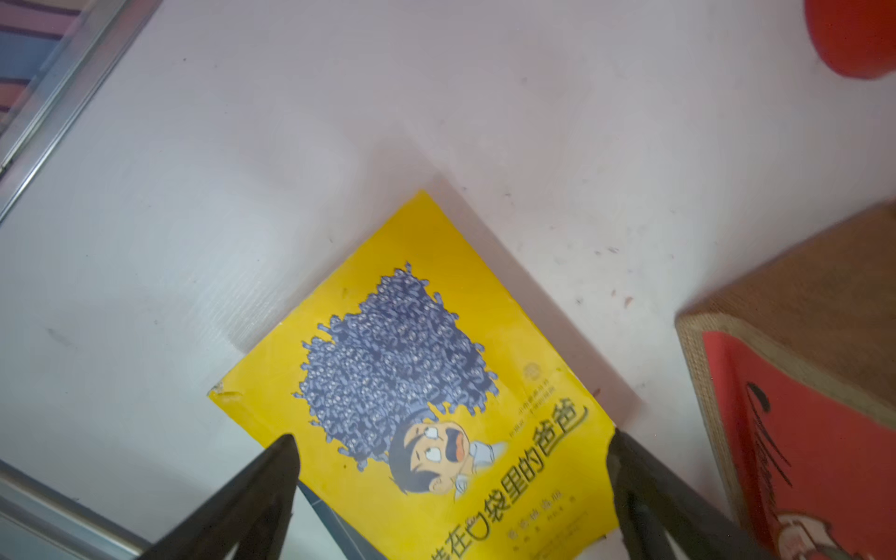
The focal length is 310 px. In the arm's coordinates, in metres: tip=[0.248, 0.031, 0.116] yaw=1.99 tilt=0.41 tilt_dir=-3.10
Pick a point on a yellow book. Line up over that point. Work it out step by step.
Yellow book: pixel (437, 388)
Going straight down, the gripper lands at: (428, 367)
Gap right in the image ~ 0.005 m
Gap up in the image ~ -0.011 m
Image right, in the arm's axes = (cos(yaw), sin(yaw)) = (cos(1.99), sin(1.99)) = (-0.407, 0.913)
Image up, in the arm's axes = (-sin(yaw), cos(yaw)) = (-0.913, -0.407)
Move = gap right * image right + gap up * image up = 0.005 * (-0.407, 0.913) + (-0.011) * (-0.913, -0.407) = (0.008, 0.009) m
New position = tip + move = (0.248, 0.031) + (0.008, 0.009) = (0.256, 0.040) m
Distance to move = sqrt(0.008**2 + 0.009**2) = 0.012 m
Already lined up (within 0.02 m)? 0.012 < 0.02, so yes
